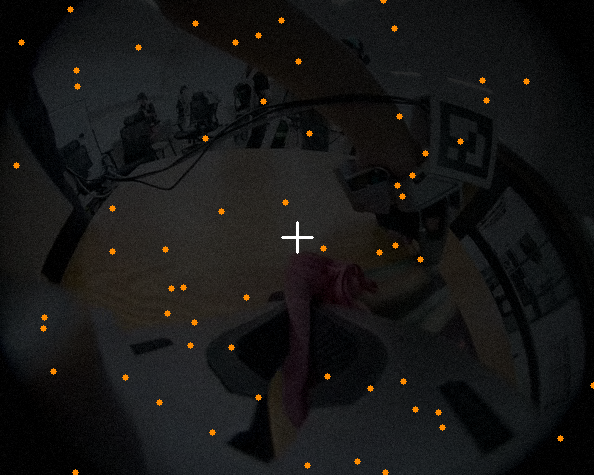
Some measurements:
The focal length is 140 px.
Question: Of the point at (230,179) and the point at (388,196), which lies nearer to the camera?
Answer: the point at (388,196)

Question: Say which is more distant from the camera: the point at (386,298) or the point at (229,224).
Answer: the point at (229,224)

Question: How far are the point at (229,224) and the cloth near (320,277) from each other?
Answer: about 4.9 in

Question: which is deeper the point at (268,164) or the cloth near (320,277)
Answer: the point at (268,164)

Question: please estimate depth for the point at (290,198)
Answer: about 8.2 in

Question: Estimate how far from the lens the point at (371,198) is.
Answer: about 5.6 in

